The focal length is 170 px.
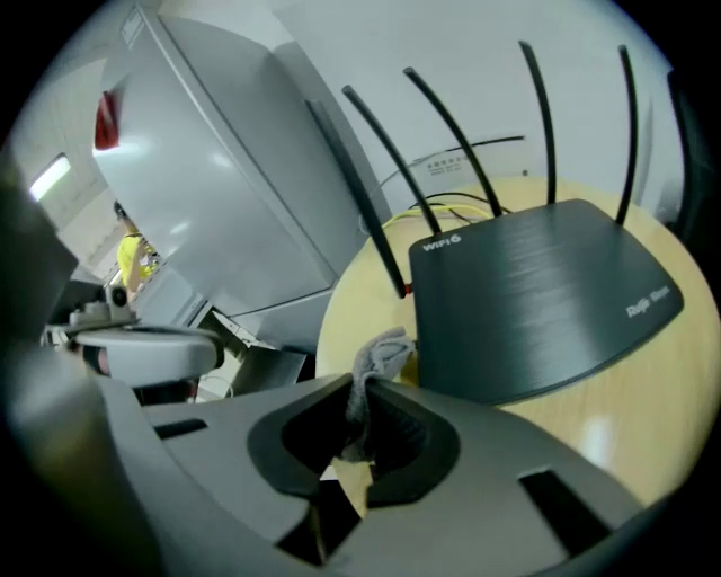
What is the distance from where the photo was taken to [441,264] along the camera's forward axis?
153mm

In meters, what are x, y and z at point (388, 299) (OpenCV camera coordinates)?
(0.036, 0.018, 0.217)

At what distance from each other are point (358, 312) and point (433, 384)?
0.145m

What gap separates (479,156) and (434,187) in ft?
0.466

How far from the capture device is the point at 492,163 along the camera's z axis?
290 mm

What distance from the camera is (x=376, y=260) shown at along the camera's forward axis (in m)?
0.289

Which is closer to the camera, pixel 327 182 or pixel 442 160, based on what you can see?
pixel 442 160

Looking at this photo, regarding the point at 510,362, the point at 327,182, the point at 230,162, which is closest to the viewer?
the point at 510,362

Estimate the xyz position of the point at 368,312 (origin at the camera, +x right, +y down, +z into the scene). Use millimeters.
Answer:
(11, 35, 217)

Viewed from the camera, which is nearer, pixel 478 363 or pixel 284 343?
pixel 478 363

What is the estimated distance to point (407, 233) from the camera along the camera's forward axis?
0.990 feet

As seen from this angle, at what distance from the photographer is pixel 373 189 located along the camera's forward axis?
18.96 inches

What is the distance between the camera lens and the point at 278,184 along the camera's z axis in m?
0.279

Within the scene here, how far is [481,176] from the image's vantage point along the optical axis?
0.469 feet

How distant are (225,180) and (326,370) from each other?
32.5 cm

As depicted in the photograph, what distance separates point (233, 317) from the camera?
557 mm

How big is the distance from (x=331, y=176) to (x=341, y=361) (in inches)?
22.79
